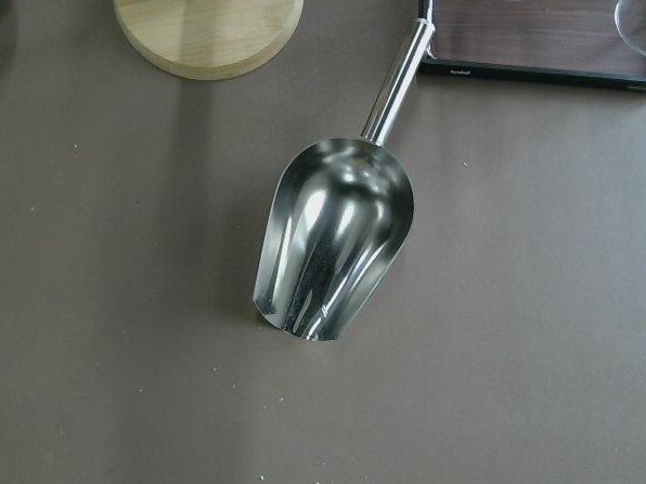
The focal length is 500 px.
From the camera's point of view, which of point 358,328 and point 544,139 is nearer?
point 358,328

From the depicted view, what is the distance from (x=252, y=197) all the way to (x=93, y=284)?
0.437 ft

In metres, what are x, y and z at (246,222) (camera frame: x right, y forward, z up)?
(-0.058, 0.383, 0.015)

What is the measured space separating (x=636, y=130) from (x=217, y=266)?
0.353 meters

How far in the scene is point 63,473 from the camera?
0.351 meters

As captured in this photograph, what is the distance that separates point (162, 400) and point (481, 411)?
23.3cm

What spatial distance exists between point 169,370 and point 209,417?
0.045 m

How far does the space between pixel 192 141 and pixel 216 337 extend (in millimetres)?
152

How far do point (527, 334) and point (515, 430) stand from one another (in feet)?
0.234

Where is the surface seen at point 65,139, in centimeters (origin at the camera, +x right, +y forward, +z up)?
(-19.8, 38.7, 7.9)

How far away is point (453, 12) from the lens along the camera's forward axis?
0.410m

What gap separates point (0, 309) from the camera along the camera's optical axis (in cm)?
36.6

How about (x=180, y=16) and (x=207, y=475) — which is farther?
(x=180, y=16)

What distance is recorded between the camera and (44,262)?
37.3 centimetres

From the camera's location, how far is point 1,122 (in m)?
0.387

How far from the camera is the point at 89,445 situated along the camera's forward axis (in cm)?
35.5

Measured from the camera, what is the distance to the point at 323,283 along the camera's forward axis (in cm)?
35.7

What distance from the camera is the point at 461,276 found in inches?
15.05

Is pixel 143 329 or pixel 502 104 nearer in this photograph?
pixel 143 329

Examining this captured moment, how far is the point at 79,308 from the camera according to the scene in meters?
0.369

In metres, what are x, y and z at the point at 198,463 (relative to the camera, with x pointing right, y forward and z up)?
(-0.088, 0.355, -0.158)
